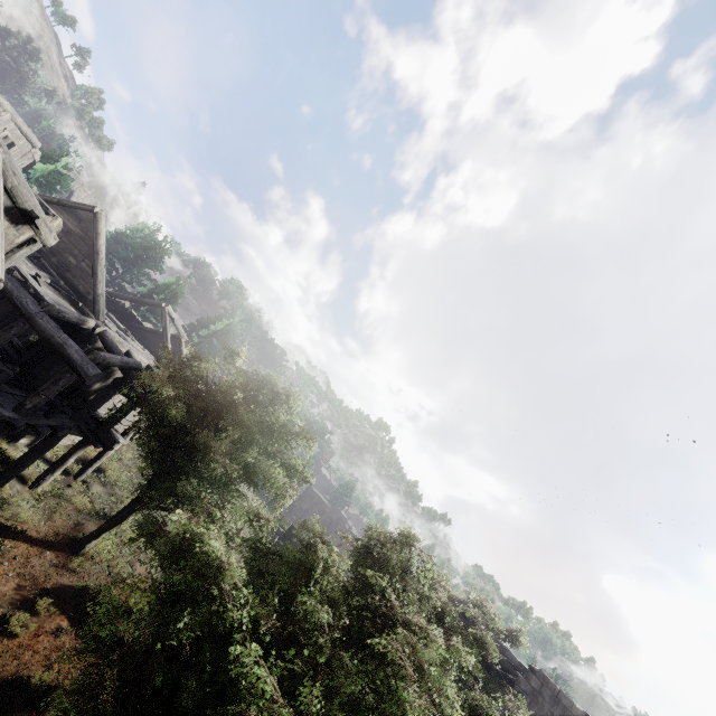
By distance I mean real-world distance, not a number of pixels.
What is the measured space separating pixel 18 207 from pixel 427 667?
1155cm

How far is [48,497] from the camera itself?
1428 centimetres

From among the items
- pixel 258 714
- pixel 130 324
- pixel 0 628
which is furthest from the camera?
pixel 130 324

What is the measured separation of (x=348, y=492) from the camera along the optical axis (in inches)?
2950

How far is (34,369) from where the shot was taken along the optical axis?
42.7ft

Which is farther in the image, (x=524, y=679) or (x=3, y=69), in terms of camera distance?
(x=3, y=69)

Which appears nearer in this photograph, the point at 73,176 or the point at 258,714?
the point at 258,714

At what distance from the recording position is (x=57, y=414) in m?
12.5

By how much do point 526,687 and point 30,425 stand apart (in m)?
22.4

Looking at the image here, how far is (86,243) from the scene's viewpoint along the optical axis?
15250mm

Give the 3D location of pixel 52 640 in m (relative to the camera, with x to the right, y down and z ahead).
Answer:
(-8.55, 7.90, 10.01)

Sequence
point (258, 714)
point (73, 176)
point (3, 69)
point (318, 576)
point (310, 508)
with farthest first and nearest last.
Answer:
point (3, 69) → point (310, 508) → point (73, 176) → point (318, 576) → point (258, 714)

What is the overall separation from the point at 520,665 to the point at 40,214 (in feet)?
98.7

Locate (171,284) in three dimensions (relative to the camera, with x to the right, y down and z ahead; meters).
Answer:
(-17.58, -6.91, 33.78)

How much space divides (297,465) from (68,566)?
8257 millimetres

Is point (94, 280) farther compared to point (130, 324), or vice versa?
point (130, 324)

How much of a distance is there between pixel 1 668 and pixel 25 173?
29.1 metres

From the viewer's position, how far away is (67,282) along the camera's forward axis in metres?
14.6

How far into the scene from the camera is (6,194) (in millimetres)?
6672

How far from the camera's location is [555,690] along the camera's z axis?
16250mm

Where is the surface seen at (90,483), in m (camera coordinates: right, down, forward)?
(-12.50, 5.87, 16.70)

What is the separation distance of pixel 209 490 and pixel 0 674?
599cm

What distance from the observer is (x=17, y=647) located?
30.6ft
